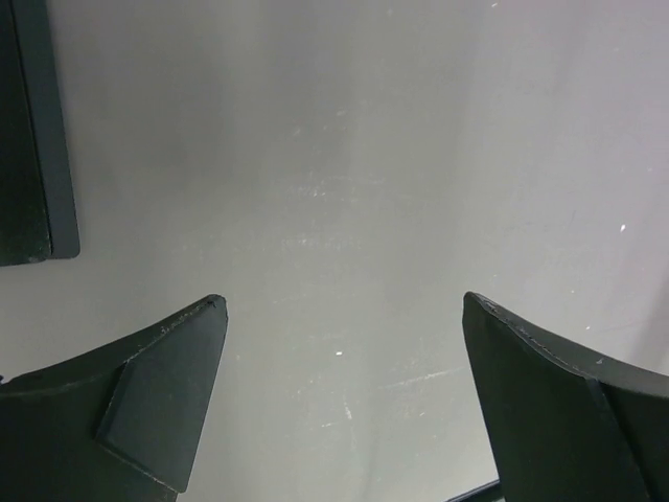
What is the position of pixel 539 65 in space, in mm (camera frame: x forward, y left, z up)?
(246, -122, 113)

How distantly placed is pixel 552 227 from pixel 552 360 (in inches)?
10.31

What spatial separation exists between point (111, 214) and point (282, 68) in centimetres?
10.2

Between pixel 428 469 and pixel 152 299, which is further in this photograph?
pixel 428 469

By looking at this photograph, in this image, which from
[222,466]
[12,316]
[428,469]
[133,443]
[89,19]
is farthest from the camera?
[428,469]

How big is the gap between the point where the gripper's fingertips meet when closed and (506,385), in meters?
0.062

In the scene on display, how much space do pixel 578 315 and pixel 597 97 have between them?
0.668ft

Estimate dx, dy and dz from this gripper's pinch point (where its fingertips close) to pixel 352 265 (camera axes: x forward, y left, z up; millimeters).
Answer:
(100, -7, 11)

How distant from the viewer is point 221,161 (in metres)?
0.192

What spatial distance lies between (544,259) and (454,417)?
6.36 inches

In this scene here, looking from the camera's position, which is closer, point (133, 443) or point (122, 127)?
point (133, 443)

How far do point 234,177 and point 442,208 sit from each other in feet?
0.434

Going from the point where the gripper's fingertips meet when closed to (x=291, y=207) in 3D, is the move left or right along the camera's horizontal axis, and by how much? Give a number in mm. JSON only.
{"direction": "left", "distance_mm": 27}

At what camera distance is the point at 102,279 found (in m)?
0.192

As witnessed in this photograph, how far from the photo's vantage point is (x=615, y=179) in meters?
0.321

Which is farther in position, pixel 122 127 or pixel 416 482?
pixel 416 482

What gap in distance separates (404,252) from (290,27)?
0.144m

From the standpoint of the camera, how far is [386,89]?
212 millimetres

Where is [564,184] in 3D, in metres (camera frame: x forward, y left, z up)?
(0.300, -0.166, 0.050)

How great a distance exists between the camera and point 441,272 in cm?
28.3

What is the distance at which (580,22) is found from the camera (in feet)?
0.803

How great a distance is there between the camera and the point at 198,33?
168 millimetres

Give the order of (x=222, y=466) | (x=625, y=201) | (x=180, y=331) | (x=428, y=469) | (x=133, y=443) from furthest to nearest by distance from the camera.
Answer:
1. (x=428, y=469)
2. (x=625, y=201)
3. (x=222, y=466)
4. (x=180, y=331)
5. (x=133, y=443)

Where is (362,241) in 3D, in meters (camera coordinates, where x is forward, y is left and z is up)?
(0.245, -0.013, 0.006)

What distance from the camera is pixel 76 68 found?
0.156 metres

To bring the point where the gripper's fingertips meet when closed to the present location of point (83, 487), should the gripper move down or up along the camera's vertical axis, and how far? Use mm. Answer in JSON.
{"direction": "down", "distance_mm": 24}

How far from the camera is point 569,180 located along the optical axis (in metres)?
0.300
